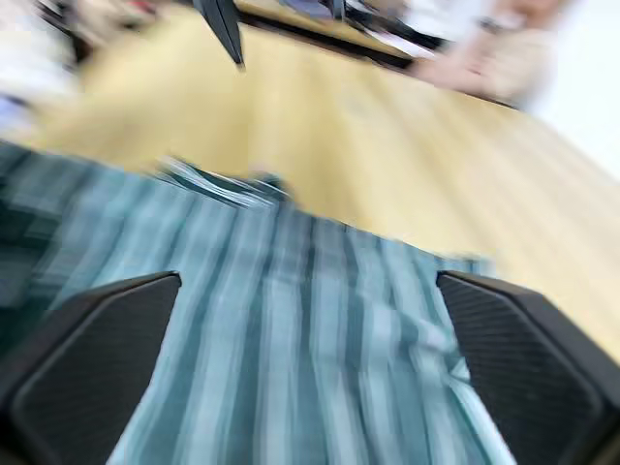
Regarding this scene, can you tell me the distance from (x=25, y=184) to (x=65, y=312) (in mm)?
250

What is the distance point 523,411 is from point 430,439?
5.74 inches

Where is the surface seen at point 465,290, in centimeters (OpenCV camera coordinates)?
(4.5, 1.1, 8.5)

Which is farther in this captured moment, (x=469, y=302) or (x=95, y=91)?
(x=95, y=91)

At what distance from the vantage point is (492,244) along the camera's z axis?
0.36 metres

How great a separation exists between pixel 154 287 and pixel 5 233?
0.20 metres

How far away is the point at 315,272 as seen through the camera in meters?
0.25

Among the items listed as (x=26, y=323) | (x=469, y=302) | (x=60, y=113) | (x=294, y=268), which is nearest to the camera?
(x=469, y=302)

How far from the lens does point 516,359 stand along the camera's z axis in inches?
2.51

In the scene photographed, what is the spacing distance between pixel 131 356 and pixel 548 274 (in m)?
0.42

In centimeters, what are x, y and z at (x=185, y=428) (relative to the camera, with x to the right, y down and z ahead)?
(-6.5, 9.2, 15.2)

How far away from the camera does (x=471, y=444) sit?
0.18 meters

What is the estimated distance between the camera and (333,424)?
16.9 centimetres

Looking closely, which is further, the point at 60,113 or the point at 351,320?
the point at 60,113

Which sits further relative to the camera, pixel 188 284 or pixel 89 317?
pixel 188 284

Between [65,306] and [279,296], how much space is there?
16.2 cm

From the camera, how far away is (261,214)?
27.6 cm

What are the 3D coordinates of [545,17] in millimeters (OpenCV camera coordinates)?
(720, -714, 879)

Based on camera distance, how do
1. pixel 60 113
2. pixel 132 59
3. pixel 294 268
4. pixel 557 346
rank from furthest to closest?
pixel 132 59
pixel 60 113
pixel 294 268
pixel 557 346

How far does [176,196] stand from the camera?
26.4cm

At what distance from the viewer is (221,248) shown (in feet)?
0.78

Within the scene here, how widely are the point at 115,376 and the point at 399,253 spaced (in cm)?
26.4

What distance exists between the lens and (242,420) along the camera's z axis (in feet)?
0.53
